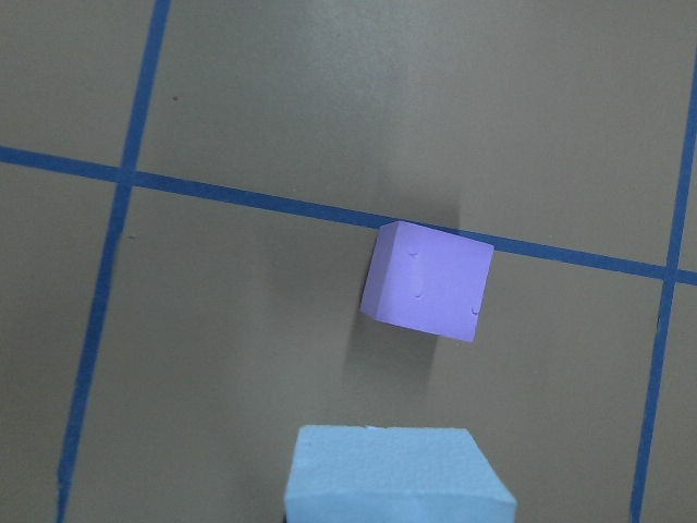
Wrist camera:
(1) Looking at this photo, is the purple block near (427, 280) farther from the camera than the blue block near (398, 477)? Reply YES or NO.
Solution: YES.
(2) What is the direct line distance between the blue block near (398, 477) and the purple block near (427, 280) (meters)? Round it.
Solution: 0.17
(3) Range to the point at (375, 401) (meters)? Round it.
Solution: 0.35
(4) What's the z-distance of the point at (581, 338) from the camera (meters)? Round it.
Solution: 0.38
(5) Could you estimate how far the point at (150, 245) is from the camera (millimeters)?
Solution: 331
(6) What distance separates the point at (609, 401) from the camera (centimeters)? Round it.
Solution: 38
